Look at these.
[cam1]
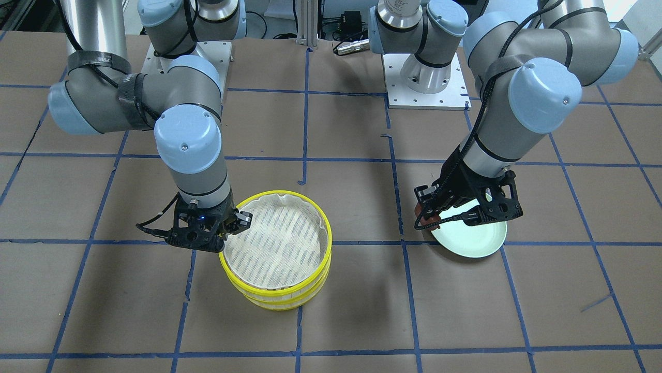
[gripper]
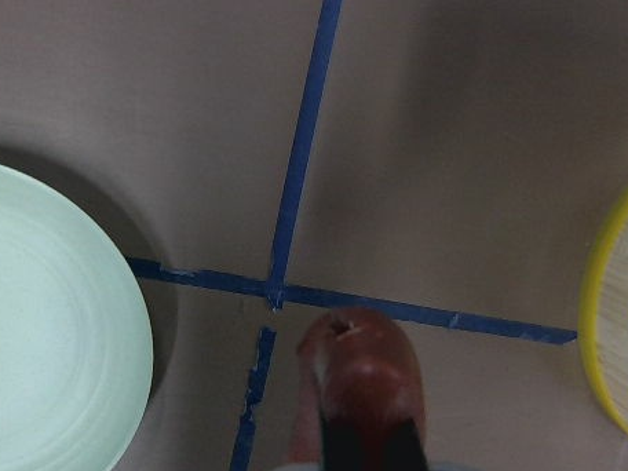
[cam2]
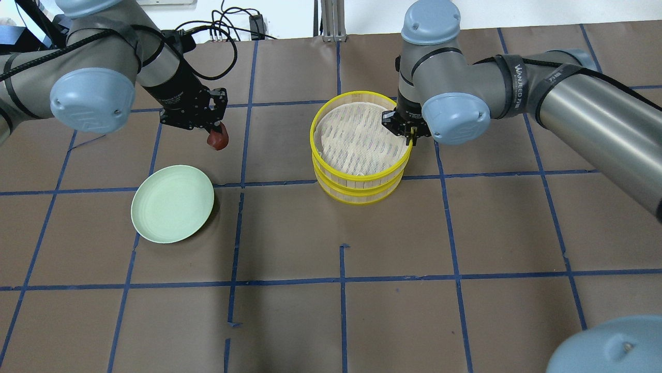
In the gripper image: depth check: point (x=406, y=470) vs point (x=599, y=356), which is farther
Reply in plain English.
Point (x=599, y=356) is further away.

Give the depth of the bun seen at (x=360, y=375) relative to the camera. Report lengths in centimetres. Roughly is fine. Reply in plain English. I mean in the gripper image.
Roughly 14 cm.

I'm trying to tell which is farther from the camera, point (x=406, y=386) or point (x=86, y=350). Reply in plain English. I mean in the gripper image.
Probably point (x=86, y=350).

